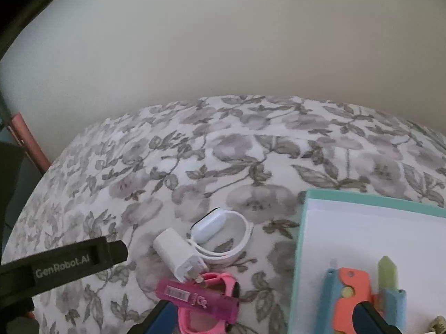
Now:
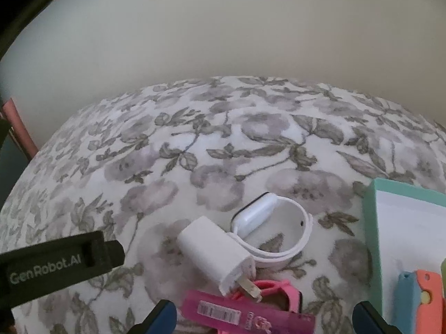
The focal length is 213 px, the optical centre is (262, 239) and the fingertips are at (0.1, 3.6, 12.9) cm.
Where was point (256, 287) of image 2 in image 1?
[199, 276]
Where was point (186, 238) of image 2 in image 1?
[158, 243]
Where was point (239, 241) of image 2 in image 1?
[194, 245]
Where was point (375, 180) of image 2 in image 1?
[310, 191]
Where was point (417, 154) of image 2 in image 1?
[373, 159]
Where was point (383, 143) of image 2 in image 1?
[338, 152]
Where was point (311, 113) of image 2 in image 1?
[276, 130]
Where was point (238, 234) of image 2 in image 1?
[194, 240]
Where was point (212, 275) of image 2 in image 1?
[170, 267]
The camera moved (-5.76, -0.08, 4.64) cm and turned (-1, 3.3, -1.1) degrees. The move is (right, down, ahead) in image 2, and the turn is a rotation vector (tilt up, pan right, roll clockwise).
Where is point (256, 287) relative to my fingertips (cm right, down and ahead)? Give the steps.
Match in image 1: (199, 276)
Lens distortion: small
Without the rotation = (199, 276) rotated by (1, -3.3, 1.1) degrees = (185, 271)
Shift in x = 185 − 256 = -71 px
Pixels from centre = 185 − 262 = -77 px
Depth = (focal length × move right − pixels from centre × move ahead) ÷ shift = (213 × (-5.76) − (-77) × 4.64) ÷ (-71) = (-1226.88 − (-357.28)) ÷ (-71) = -869.6 ÷ (-71) = 12.2 cm
Right of the camera = (x − centre x) × depth ÷ focal length = (256 − 262) × 12.2 ÷ 213 = -0.3 cm
Down from the camera = (y − centre y) × depth ÷ focal length = (287 − 239) × 12.2 ÷ 213 = 2.7 cm
From the fingertips = (right, down, depth) − fingertips = (-0.3, 2.7, 12.2) − (0.1, 3.6, 12.9) = (-0.4, -0.9, -0.7) cm
Between the fingers? yes
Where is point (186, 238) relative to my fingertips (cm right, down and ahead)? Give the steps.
Match in image 1: (158, 243)
Lens distortion: too large to triangulate
Depth ≈ 12.1 cm
Right of the camera ≈ -4.5 cm
Down from the camera ≈ 0.0 cm
From the fingertips = (right, down, depth) − fingertips = (-4.5, 0.0, 12.1) − (0.1, 3.6, 12.9) = (-4.6, -3.6, -0.8) cm
Between the fingers? no
